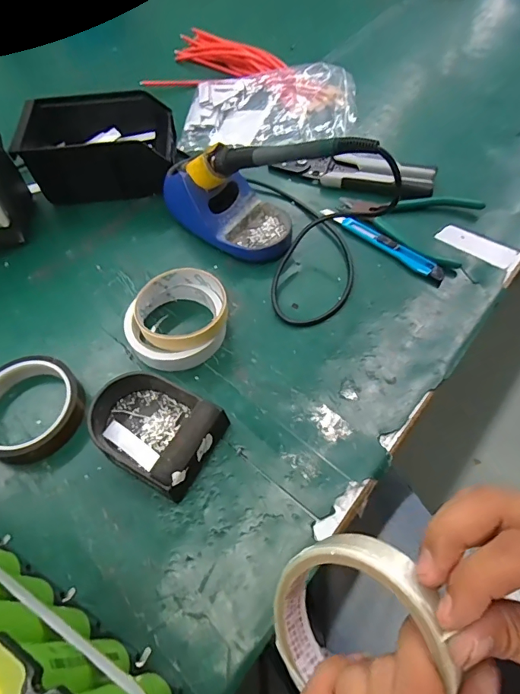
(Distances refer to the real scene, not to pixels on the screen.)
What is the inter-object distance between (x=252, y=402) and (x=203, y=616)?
162mm

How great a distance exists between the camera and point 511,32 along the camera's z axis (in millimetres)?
701

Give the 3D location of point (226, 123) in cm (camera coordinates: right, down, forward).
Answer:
(-4.5, -29.7, 58.1)

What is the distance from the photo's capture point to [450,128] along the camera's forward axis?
0.580 meters

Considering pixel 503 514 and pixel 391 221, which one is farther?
pixel 391 221

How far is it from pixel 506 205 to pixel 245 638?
493 mm

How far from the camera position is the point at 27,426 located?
38.2cm

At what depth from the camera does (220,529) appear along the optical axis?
32.7 centimetres

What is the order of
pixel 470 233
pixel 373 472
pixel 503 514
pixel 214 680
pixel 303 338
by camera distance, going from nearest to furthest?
pixel 503 514, pixel 214 680, pixel 373 472, pixel 303 338, pixel 470 233

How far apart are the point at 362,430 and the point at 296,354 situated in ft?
0.298

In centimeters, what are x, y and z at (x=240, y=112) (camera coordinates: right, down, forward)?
(-2.6, -31.5, 58.6)

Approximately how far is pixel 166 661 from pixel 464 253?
445mm

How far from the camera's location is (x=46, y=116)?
582 mm

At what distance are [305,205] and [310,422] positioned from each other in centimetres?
26.7

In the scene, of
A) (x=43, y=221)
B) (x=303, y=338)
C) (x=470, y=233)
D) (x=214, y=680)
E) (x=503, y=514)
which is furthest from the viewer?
(x=43, y=221)

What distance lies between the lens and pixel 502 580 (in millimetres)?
175

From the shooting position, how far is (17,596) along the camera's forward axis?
242mm

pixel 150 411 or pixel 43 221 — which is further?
pixel 43 221

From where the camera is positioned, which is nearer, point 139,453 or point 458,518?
point 458,518

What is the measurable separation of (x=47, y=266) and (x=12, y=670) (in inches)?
15.81

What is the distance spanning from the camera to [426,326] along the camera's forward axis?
0.411 m

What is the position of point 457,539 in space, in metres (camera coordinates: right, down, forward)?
(0.088, 0.085, 0.194)

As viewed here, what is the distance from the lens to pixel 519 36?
698mm
